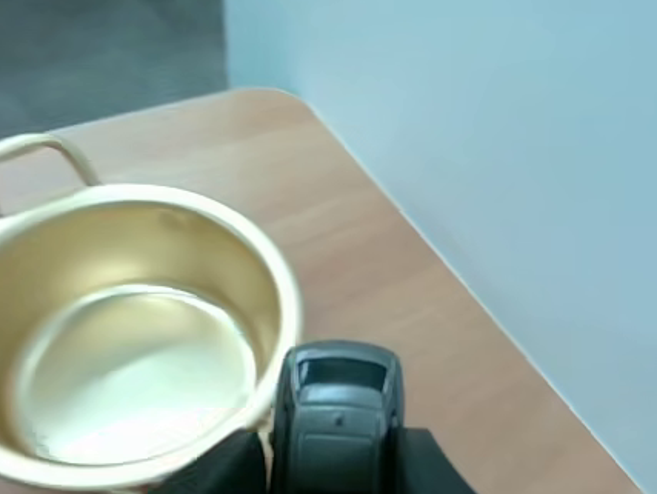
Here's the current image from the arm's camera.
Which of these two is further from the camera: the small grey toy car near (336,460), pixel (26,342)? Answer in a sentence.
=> Pixel (26,342) is more distant.
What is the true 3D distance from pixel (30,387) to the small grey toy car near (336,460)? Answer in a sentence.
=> My estimate is 254 mm.
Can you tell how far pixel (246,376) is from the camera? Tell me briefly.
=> Maybe 332 mm.
